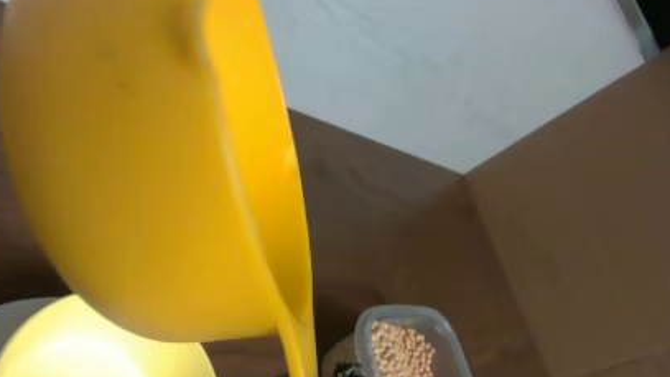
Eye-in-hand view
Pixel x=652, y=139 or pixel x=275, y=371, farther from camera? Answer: pixel x=652, y=139
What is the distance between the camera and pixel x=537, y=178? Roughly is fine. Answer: approximately 961 millimeters
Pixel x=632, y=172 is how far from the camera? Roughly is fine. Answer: approximately 853 millimeters
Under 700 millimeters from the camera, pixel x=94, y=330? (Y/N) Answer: Y
